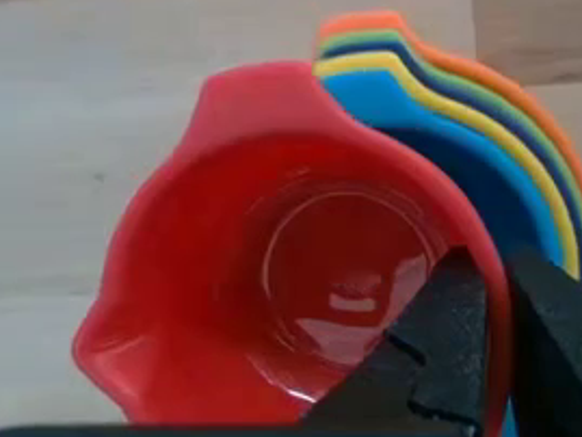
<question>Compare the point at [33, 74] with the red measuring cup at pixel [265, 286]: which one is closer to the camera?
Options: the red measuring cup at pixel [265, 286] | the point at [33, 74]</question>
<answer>the red measuring cup at pixel [265, 286]</answer>
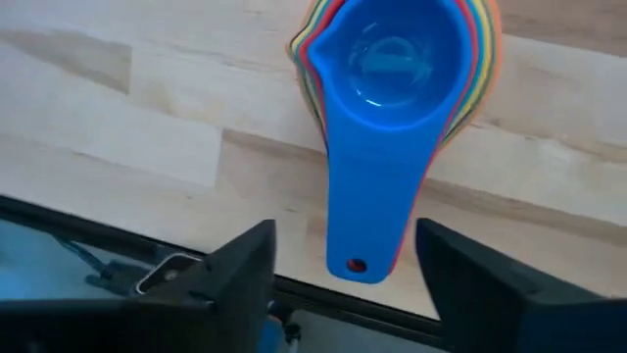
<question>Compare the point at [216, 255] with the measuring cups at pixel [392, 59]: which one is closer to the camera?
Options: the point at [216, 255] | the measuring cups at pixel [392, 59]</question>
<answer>the point at [216, 255]</answer>
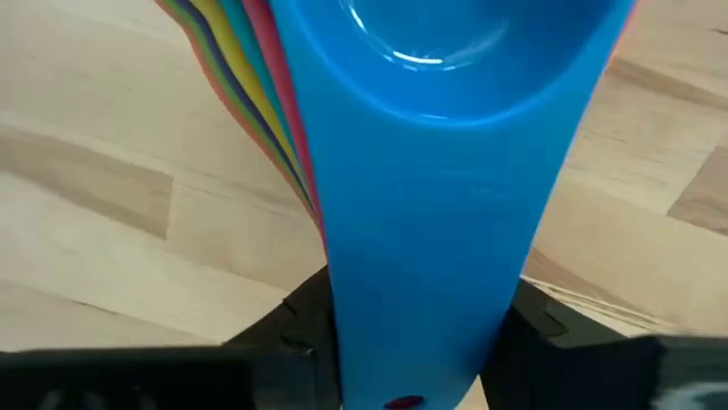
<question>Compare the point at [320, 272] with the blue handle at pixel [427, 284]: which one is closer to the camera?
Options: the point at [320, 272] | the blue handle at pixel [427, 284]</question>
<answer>the blue handle at pixel [427, 284]</answer>
